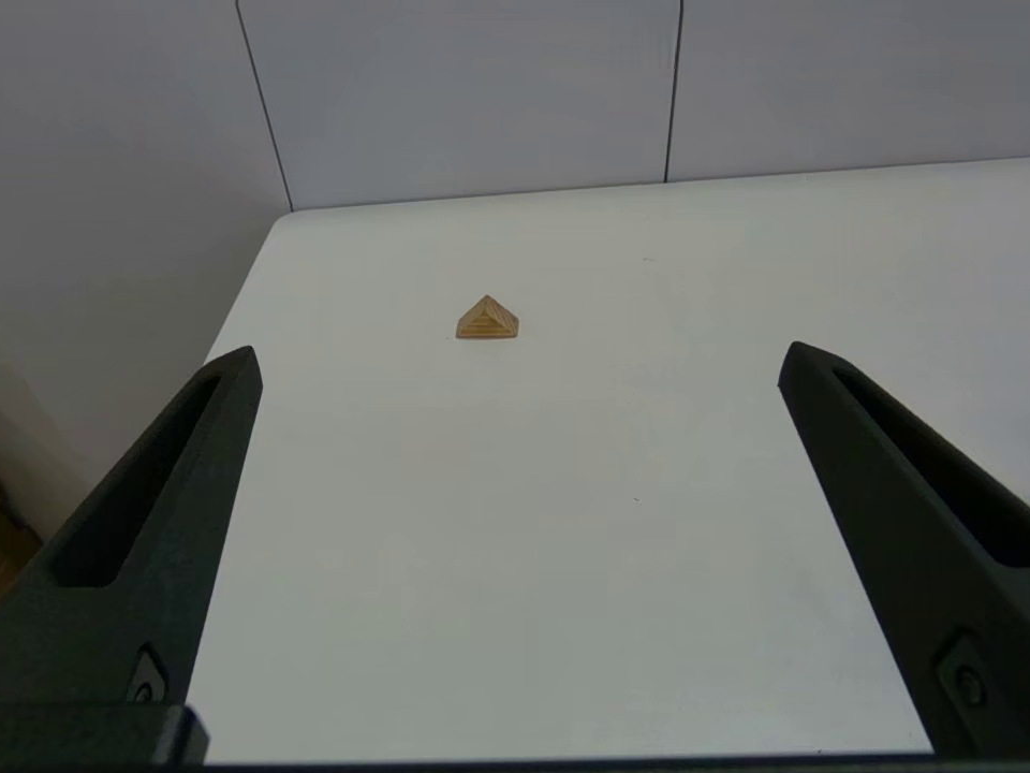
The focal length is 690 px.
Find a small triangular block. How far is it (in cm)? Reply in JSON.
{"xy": [488, 318], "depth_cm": 53.5}
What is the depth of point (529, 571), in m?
0.377
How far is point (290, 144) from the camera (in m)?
0.700
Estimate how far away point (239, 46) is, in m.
0.639
